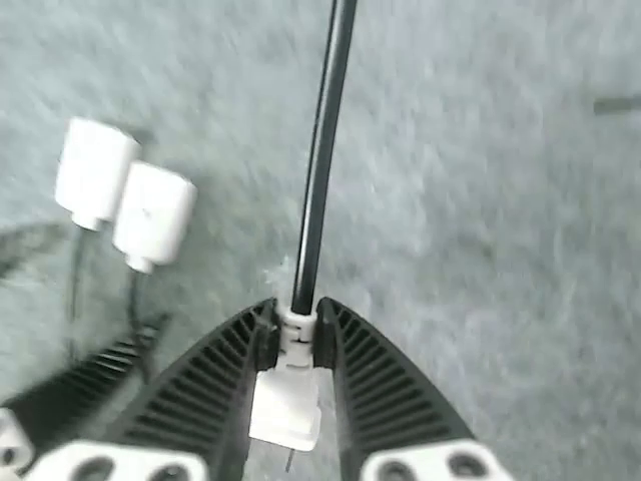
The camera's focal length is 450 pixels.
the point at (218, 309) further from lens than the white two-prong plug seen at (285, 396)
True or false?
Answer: True
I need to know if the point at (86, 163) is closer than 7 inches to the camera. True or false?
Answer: False
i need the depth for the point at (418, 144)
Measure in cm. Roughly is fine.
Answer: 26
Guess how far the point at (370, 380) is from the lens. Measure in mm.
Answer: 98
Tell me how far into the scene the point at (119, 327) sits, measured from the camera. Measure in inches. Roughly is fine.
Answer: 11
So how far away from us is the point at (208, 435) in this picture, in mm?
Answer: 82
